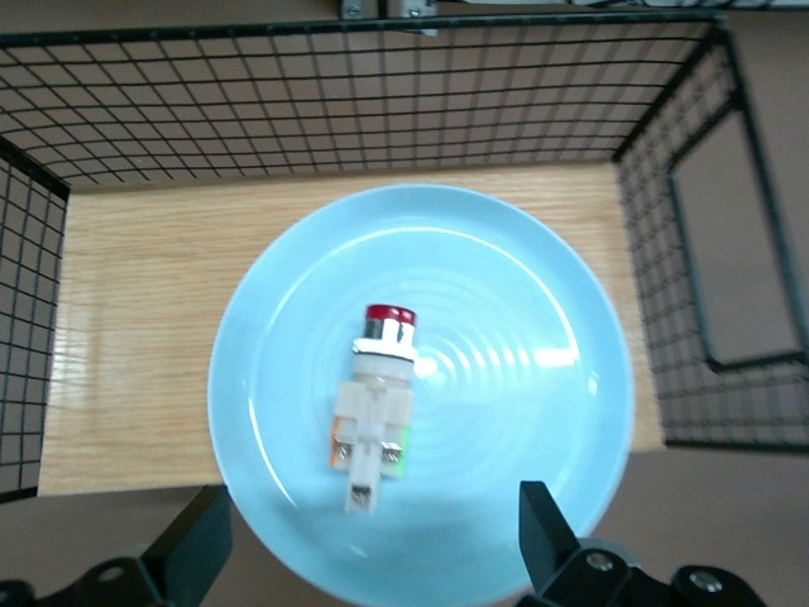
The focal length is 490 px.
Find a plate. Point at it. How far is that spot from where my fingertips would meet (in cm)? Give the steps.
Where the fingertips would meet: pixel (377, 494), depth ≈ 16.4 cm
Plate: pixel (523, 382), depth ≈ 24.0 cm
Forward = object depth - fingertip depth = 24.0 - 16.4 = 7.6 cm
Right of the fingertips ≈ 6.7 cm
Down from the fingertips ≈ -2.6 cm
Straight-line distance = √(forward² + right² + down²) = √(7.6² + 6.7² + (-2.6)²) = 10.5 cm
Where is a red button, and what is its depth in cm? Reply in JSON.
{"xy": [381, 312], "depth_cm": 23.2}
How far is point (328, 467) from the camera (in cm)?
22.6
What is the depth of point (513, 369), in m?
0.242
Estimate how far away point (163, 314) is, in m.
0.259
